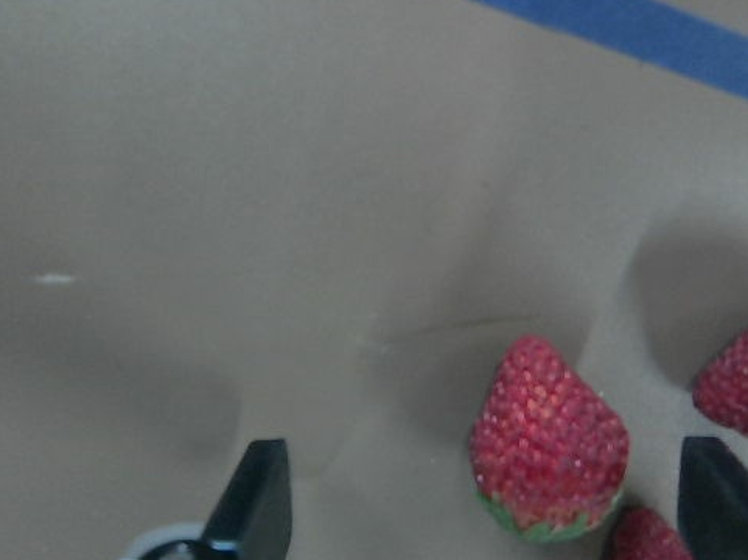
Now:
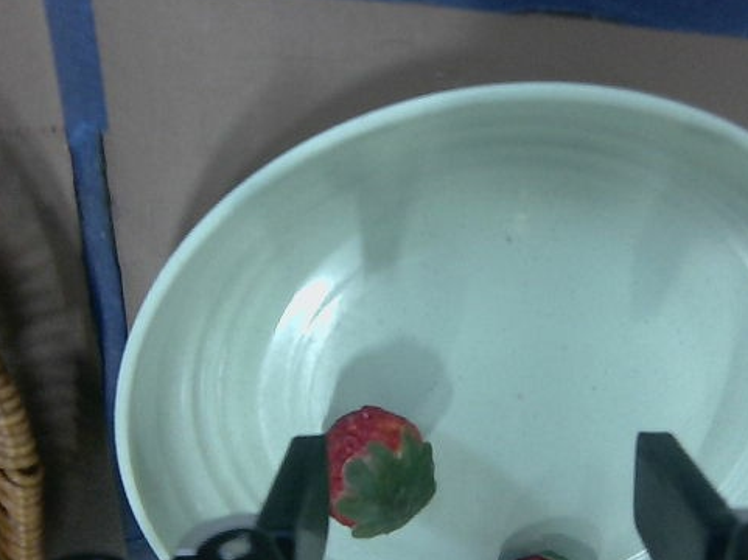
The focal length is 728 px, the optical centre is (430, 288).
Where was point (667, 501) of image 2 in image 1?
on the gripper
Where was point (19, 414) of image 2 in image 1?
out of view
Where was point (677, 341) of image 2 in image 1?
out of view
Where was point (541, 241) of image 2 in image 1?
out of view
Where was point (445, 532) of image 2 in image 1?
out of view
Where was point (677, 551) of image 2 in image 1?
on the gripper
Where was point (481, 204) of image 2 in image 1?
out of view
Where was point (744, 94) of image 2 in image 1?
out of view
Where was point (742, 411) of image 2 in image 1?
out of view
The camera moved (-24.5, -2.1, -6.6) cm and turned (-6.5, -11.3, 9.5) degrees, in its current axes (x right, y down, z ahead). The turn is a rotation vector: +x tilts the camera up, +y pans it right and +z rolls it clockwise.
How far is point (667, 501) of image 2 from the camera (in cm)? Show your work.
Match in image 1: it moves with the camera, so can't triangulate
Depth ≈ 13.2 cm
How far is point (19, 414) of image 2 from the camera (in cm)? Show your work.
Match in image 1: out of view, so can't triangulate
Depth ≈ 15.9 cm
